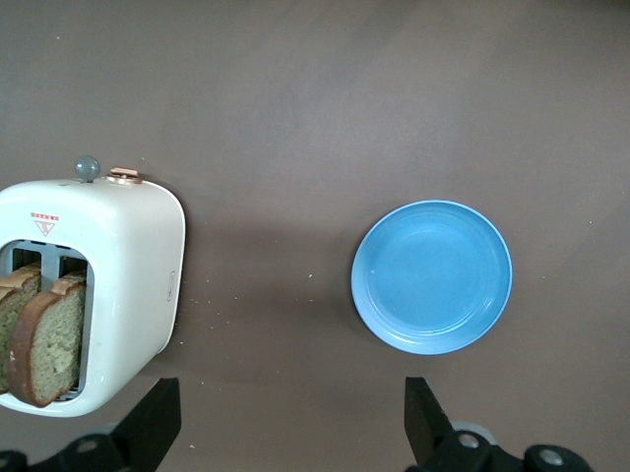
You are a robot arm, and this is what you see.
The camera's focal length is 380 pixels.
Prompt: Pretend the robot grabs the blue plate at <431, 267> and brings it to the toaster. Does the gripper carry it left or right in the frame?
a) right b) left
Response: b

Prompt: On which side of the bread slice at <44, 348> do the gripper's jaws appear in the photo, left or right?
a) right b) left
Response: a

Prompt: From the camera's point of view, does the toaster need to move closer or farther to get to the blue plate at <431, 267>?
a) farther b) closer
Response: a

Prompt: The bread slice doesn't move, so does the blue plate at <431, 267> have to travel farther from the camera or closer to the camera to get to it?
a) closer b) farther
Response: a

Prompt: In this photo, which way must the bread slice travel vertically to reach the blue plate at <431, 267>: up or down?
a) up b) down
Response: a

